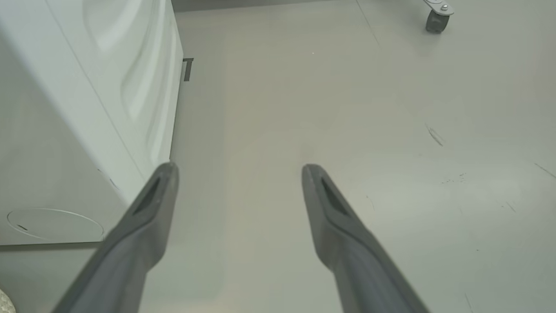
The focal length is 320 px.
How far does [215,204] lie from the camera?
0.493 metres

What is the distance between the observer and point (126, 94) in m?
0.340

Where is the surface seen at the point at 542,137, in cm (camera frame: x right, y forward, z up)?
(46.7, 61.8, 3.5)

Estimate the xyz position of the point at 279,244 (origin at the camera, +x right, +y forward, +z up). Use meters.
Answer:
(0.001, 0.462, -0.127)

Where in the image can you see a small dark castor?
[436, 22]

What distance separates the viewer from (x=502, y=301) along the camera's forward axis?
1.434 feet

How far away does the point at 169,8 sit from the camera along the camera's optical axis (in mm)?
554

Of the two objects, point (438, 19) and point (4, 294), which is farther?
point (438, 19)

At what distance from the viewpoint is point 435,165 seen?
22.34 inches

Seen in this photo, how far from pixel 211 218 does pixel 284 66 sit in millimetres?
401

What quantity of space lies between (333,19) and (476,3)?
0.405m

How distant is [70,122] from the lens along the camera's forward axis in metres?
0.226

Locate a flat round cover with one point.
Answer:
(55, 224)

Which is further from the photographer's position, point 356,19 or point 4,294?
point 356,19

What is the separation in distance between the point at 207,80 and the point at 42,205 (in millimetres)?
436

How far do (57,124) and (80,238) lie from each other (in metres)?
0.239

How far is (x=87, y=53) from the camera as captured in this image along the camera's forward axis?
25.0 cm

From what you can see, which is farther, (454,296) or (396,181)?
(396,181)

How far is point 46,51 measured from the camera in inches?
7.65
